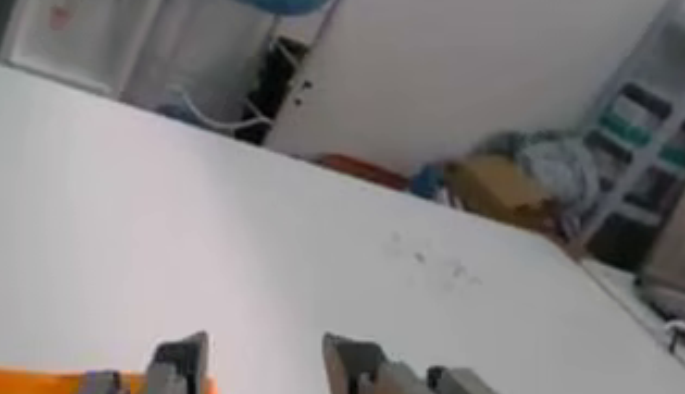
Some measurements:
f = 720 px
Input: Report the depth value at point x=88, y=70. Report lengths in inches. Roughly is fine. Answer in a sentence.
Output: Point x=88, y=70 is at a depth of 61 inches.
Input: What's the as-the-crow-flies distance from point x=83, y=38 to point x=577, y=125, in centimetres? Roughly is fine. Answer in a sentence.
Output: A straight line from point x=83, y=38 to point x=577, y=125 would be 190 centimetres long.
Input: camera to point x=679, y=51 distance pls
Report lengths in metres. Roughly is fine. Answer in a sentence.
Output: The estimated depth of point x=679, y=51 from the camera is 2.70 metres.
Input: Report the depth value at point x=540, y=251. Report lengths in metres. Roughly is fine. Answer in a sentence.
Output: The distance between the lens and point x=540, y=251 is 0.96 metres.
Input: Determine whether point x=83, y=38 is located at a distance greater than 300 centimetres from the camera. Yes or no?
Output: No.
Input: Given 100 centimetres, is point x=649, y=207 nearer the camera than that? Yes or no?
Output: No.
